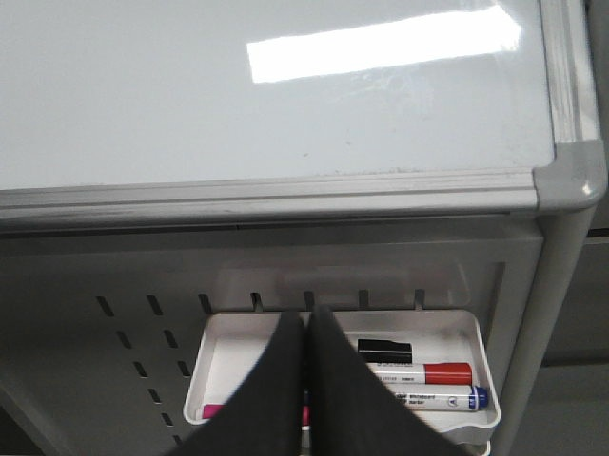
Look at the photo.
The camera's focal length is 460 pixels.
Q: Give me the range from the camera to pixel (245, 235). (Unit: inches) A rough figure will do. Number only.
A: 11
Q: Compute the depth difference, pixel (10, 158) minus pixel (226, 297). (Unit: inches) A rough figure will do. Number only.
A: -4
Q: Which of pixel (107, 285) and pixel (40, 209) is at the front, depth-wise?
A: pixel (40, 209)
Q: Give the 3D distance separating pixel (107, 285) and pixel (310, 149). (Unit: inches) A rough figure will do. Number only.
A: 8
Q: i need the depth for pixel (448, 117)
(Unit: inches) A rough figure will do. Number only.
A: 9
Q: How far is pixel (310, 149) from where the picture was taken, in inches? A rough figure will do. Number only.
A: 9
